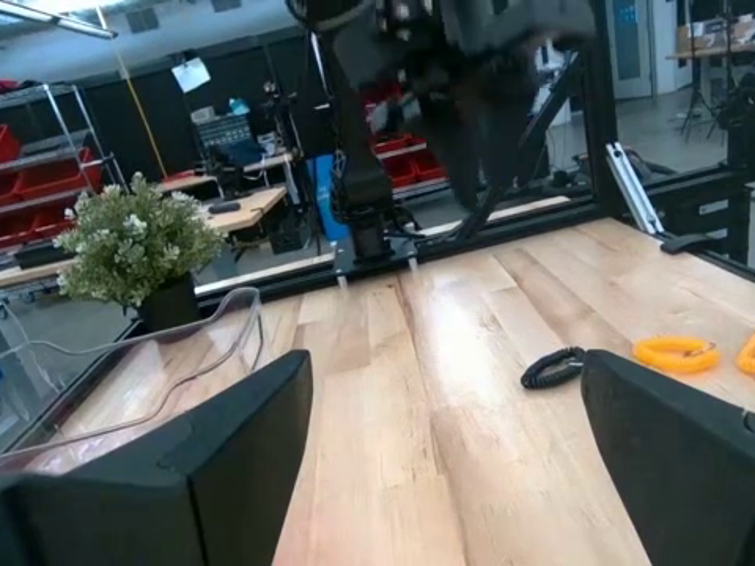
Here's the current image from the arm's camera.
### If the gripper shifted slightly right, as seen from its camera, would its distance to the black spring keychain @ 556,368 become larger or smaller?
Smaller

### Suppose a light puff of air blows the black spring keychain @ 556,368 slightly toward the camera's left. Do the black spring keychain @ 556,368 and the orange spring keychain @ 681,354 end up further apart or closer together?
Further apart

